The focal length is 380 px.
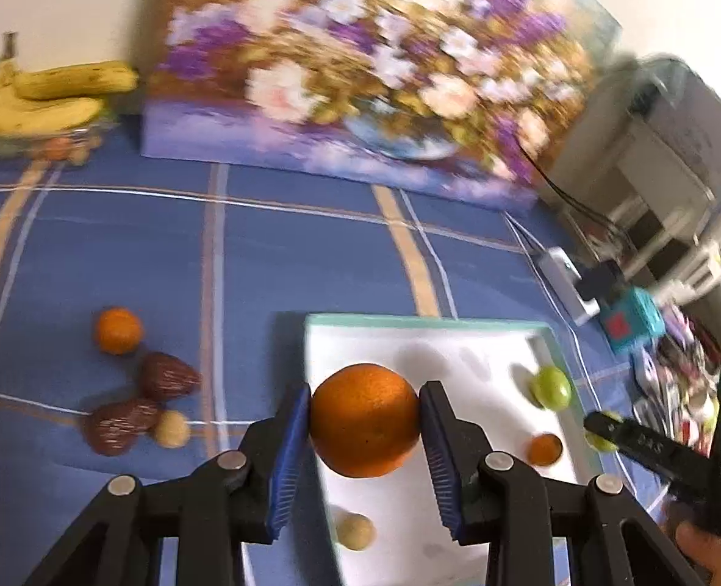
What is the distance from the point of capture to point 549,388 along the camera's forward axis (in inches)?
13.56

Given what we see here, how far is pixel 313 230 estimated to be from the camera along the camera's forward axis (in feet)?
1.258

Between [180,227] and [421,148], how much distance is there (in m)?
0.313

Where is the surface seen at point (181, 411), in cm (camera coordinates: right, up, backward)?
(-12.6, -8.4, -23.3)

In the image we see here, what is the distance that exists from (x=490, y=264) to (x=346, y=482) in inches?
13.20

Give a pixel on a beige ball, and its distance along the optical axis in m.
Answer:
(172, 429), 0.209 m

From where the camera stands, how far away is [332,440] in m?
0.107

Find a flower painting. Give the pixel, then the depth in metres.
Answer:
(355,32), 0.333 metres

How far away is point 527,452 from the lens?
319 mm

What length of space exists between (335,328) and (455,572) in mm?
227

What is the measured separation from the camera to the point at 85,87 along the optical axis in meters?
0.274

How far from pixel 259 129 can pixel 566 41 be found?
44.0 cm

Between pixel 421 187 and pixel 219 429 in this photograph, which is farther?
pixel 421 187

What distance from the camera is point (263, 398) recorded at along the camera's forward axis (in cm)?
26.5

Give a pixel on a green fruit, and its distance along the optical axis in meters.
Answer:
[552, 387], 0.343 meters

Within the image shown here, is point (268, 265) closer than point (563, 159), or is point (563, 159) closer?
point (268, 265)

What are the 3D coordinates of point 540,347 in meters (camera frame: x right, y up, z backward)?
(0.215, -0.065, -0.408)

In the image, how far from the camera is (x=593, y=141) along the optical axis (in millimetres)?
586

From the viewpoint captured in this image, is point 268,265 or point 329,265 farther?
point 329,265

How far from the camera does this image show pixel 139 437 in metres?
0.210

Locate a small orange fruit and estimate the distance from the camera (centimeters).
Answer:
(545, 449), 29.8 centimeters
